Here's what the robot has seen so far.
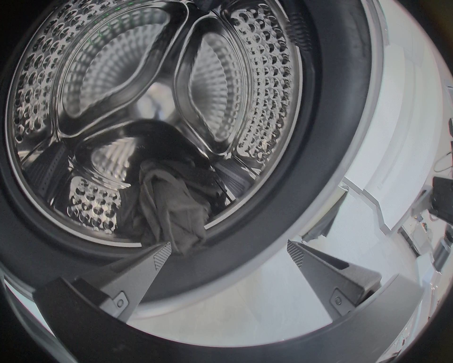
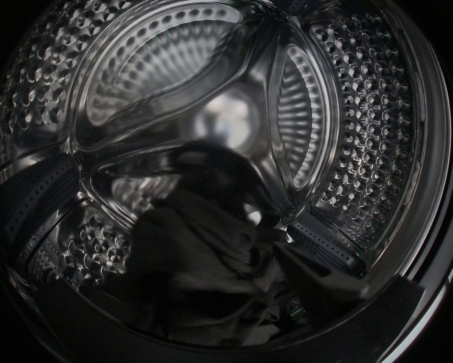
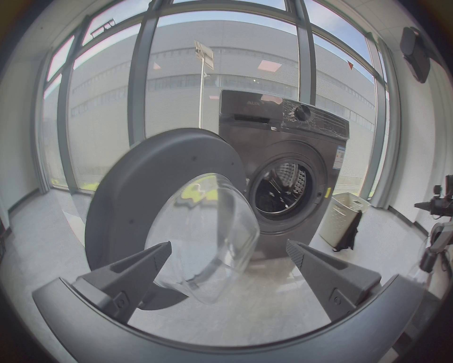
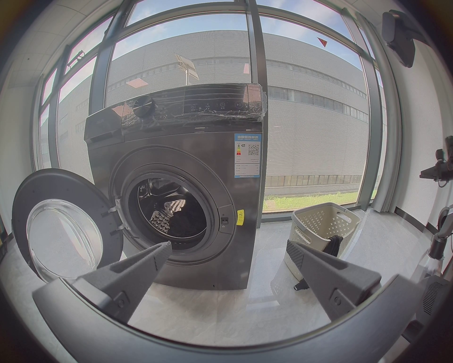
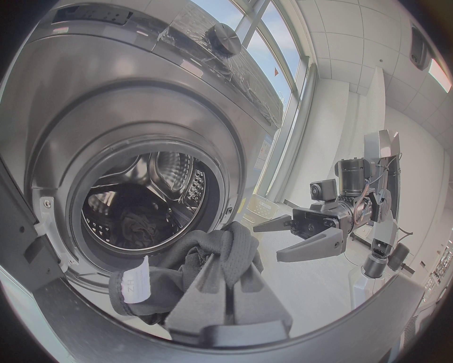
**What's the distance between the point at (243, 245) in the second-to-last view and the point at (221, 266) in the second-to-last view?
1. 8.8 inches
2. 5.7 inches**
2. 5.7 inches

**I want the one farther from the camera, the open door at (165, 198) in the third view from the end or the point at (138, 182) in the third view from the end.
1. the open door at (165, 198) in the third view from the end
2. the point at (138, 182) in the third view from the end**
1. the open door at (165, 198) in the third view from the end

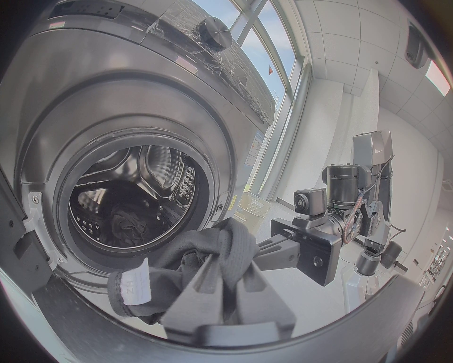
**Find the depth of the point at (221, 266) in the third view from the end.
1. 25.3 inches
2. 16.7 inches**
2. 16.7 inches

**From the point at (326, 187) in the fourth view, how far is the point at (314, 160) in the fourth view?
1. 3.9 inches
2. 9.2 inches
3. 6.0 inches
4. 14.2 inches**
4. 14.2 inches

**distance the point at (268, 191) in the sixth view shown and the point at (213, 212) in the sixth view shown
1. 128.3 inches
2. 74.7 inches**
2. 74.7 inches

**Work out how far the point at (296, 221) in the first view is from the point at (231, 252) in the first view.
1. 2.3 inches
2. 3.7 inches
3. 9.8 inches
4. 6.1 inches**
2. 3.7 inches

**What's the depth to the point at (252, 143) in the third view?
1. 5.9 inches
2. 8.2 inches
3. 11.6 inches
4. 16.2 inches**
4. 16.2 inches

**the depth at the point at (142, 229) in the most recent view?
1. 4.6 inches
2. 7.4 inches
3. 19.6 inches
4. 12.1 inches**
4. 12.1 inches

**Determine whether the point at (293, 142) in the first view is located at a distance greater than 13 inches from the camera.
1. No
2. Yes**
1. No

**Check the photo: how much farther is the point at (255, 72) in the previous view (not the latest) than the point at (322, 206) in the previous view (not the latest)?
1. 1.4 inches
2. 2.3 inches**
2. 2.3 inches

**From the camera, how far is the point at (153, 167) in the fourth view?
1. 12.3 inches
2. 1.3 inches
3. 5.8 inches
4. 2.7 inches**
1. 12.3 inches

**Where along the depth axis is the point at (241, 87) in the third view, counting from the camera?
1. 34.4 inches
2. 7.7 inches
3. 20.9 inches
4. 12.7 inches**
1. 34.4 inches

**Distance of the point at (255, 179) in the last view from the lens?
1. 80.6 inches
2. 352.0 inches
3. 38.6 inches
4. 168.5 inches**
1. 80.6 inches

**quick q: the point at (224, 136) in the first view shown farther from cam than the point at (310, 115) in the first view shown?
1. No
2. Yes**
2. Yes

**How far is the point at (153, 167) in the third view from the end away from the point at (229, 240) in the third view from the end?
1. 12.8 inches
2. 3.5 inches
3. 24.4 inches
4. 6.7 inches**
1. 12.8 inches

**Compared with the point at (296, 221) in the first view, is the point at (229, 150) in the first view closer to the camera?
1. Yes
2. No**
2. No

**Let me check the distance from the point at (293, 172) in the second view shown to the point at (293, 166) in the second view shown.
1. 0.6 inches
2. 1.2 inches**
1. 0.6 inches

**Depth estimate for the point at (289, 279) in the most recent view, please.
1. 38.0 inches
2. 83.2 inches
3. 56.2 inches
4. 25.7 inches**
4. 25.7 inches

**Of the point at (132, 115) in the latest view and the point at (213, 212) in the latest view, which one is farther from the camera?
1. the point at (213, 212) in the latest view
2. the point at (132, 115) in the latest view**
1. the point at (213, 212) in the latest view

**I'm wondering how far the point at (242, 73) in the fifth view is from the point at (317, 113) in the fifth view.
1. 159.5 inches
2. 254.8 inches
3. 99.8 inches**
3. 99.8 inches

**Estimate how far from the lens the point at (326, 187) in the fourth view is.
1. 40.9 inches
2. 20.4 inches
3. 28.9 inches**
1. 40.9 inches

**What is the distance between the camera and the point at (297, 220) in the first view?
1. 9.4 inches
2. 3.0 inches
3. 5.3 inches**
3. 5.3 inches

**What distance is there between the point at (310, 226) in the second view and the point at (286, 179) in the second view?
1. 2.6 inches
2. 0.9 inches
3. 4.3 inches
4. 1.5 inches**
3. 4.3 inches

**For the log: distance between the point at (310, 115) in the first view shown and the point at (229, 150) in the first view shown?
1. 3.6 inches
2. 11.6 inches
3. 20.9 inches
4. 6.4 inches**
2. 11.6 inches

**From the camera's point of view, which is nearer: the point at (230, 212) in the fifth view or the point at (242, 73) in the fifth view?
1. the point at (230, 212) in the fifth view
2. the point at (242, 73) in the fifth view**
2. the point at (242, 73) in the fifth view

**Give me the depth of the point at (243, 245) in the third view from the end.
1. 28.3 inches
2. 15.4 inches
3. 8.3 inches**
2. 15.4 inches

